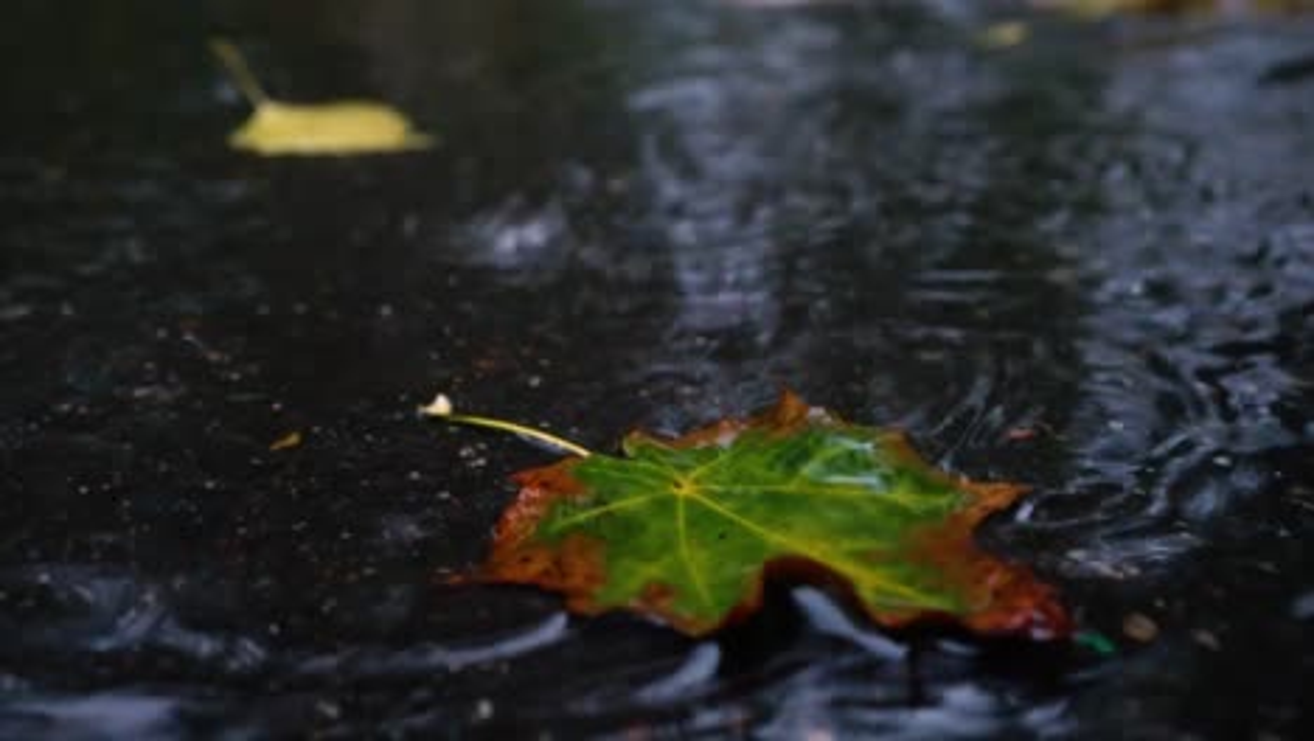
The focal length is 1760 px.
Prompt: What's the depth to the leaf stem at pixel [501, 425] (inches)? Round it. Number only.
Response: 14

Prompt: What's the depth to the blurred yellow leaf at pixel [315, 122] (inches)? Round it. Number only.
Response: 24

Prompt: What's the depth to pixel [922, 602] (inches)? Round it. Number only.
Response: 11

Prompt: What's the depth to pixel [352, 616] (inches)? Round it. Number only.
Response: 12

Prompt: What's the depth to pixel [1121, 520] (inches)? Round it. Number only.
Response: 12

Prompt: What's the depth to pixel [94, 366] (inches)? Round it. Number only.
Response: 15

